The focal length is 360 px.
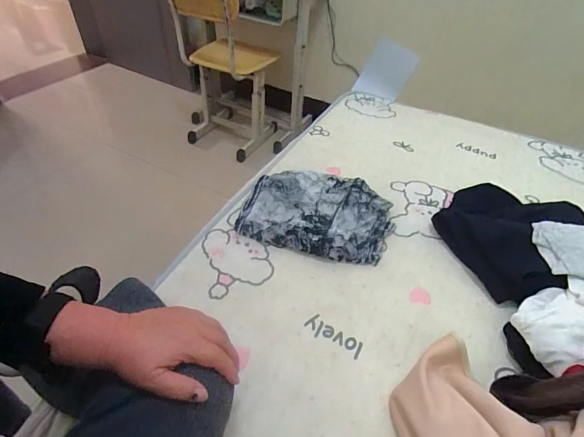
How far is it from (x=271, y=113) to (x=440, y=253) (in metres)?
1.474

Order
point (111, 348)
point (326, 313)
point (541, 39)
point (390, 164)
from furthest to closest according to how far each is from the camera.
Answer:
point (541, 39)
point (390, 164)
point (326, 313)
point (111, 348)

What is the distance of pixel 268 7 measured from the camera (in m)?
1.465

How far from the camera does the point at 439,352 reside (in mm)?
513

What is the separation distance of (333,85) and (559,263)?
143.2 cm

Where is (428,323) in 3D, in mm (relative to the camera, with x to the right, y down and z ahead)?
(229, 176, 595)

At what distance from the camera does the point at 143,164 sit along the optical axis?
1724mm

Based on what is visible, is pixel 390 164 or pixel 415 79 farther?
pixel 415 79

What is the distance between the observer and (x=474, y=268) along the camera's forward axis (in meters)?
0.666

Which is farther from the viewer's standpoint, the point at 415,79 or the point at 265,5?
the point at 415,79

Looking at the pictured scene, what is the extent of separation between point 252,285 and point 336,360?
19.2cm

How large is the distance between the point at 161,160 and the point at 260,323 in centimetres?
133.7

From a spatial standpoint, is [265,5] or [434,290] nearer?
[434,290]

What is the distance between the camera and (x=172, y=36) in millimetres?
2246

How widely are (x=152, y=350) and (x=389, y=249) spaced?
0.494 metres

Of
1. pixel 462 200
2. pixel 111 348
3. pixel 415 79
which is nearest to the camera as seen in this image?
pixel 111 348

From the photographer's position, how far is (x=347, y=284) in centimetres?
64.7

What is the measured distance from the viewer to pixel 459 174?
0.906 meters

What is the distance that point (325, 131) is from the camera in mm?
1025

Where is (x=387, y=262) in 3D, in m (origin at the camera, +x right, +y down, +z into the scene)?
(0.185, 0.086, 0.687)

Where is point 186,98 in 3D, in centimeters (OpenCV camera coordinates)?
(-62.2, -70.8, 209.8)

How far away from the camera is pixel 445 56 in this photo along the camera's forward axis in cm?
151.6

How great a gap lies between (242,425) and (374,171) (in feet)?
2.077
